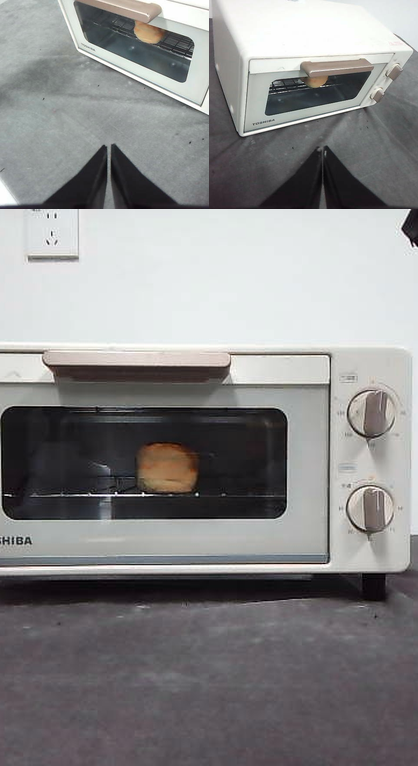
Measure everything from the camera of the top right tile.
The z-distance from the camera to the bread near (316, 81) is 36.6 centimeters.
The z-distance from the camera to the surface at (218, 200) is 31.1 centimeters.
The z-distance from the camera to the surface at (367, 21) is 46.7 centimeters.
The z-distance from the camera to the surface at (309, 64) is 29.9 centimeters.
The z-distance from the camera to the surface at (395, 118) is 58.0 centimeters.
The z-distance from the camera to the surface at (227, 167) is 34.9 centimeters.
